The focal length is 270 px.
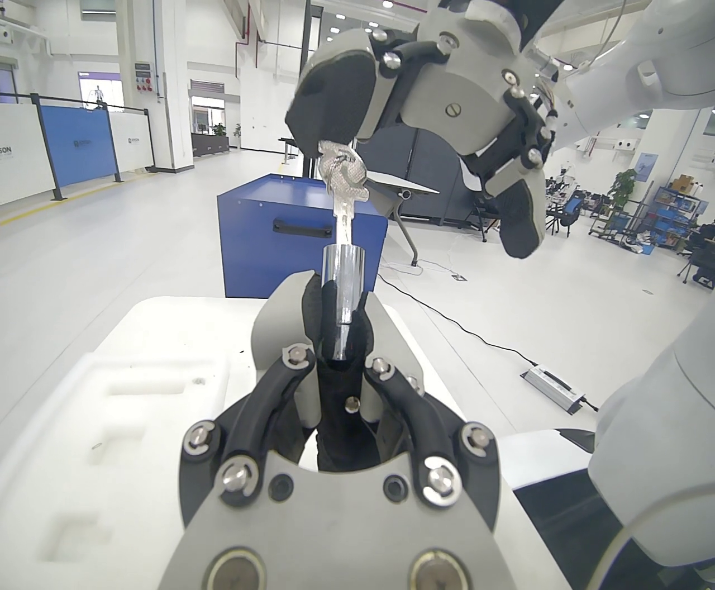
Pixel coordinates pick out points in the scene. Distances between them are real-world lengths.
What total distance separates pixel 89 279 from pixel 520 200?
2.35 metres

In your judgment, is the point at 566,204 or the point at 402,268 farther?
the point at 566,204

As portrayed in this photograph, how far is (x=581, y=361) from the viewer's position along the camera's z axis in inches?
66.40

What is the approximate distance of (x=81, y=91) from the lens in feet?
13.45

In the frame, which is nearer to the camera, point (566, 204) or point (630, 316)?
point (630, 316)

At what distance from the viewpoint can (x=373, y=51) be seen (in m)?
0.12

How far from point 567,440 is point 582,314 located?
2.23m

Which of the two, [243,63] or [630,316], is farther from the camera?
[243,63]

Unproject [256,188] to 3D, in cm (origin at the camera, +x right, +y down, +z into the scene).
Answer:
(-25.7, -33.7, 79.9)

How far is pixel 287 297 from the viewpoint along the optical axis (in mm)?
104

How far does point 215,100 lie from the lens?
6.03 m

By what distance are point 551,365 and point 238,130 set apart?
25.633ft

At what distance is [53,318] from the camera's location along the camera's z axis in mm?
1306

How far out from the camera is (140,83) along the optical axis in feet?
14.14

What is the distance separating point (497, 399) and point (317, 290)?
148.2 cm

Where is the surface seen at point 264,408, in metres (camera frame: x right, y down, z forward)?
(-0.021, 0.030, 0.073)

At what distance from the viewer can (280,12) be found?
17.690 feet

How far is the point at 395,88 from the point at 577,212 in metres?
6.85

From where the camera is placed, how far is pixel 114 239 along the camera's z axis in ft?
7.48

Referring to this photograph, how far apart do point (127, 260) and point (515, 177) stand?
2523mm

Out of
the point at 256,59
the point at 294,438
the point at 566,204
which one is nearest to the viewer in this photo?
the point at 294,438

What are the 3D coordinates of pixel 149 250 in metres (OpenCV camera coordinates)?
(-1.604, -0.410, 2.172)

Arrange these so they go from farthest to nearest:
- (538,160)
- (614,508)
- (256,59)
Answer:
(256,59) > (614,508) > (538,160)
